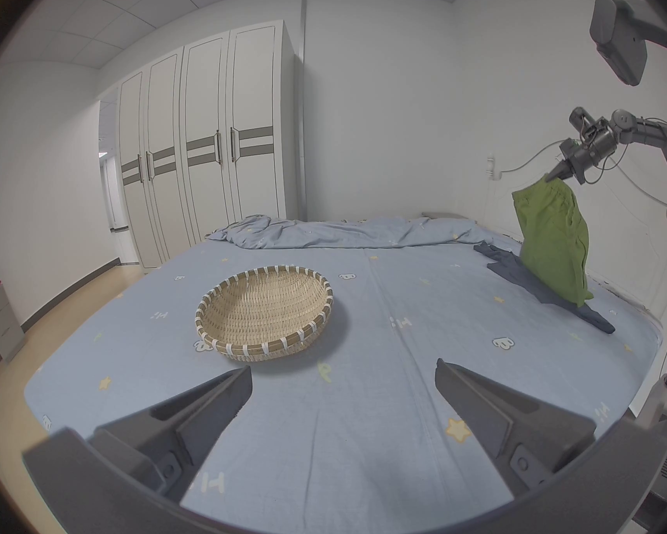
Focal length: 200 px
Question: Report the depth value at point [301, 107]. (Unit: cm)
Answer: 147.1 cm

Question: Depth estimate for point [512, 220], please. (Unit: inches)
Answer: 41.0 in

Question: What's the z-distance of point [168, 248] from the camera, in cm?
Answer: 146.0 cm

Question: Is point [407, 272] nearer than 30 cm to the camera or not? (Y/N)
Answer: N

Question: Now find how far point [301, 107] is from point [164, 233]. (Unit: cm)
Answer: 158.2 cm

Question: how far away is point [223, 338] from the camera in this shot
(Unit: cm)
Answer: 35.4 cm

